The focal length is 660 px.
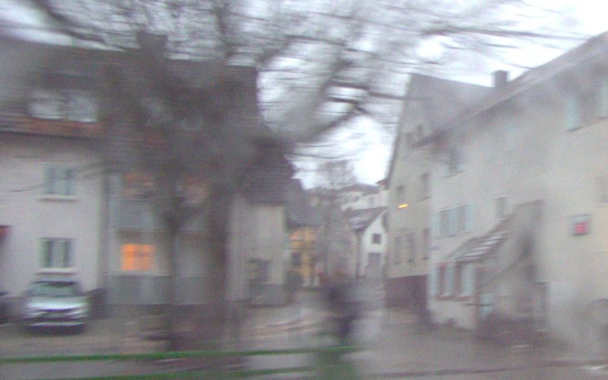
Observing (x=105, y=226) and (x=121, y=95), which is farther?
(x=105, y=226)

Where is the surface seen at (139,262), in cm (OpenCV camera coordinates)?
(-636, 282, 2745)

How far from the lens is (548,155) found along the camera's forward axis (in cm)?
1902

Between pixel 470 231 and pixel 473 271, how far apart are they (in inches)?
55.8

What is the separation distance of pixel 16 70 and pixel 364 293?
3.74 metres

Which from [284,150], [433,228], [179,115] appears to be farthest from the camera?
[433,228]

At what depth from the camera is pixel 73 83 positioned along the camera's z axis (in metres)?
6.89

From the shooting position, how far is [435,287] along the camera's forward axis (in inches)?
1022

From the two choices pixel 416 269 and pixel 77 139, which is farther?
pixel 416 269

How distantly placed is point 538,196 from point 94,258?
1717cm

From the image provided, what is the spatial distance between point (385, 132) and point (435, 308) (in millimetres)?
17067

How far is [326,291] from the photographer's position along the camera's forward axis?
6.97 metres

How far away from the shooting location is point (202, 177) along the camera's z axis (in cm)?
716

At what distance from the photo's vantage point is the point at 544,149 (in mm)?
19214

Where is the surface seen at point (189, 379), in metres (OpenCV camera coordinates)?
(-1.10, 1.78, 6.57)

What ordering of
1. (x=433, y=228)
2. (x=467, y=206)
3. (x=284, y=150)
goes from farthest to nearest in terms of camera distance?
(x=433, y=228) > (x=467, y=206) > (x=284, y=150)

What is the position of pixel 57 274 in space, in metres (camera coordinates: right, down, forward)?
(-9.19, 3.18, 27.01)

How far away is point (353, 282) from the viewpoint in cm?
711

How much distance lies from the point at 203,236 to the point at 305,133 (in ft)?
4.82

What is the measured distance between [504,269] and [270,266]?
1984 cm

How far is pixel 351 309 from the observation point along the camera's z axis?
695cm

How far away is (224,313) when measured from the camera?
6.97m

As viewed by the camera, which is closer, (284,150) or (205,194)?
(205,194)
